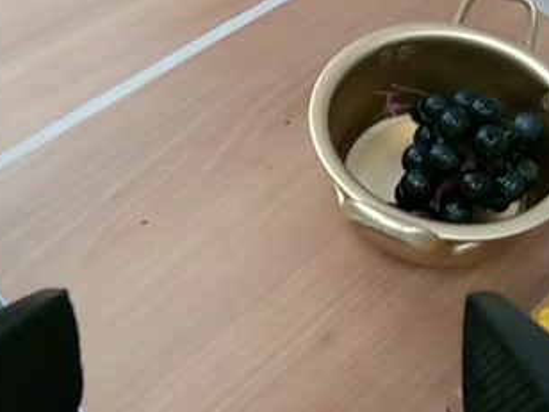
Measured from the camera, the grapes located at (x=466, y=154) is 39.1 cm away.
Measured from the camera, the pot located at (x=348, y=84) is 43.1 cm away.
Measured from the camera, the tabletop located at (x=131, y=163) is 47.5 cm away.
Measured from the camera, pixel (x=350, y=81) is 42.9 cm away.
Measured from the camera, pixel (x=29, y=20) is 55.8 cm away.
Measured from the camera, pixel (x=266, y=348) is 39.9 cm away.
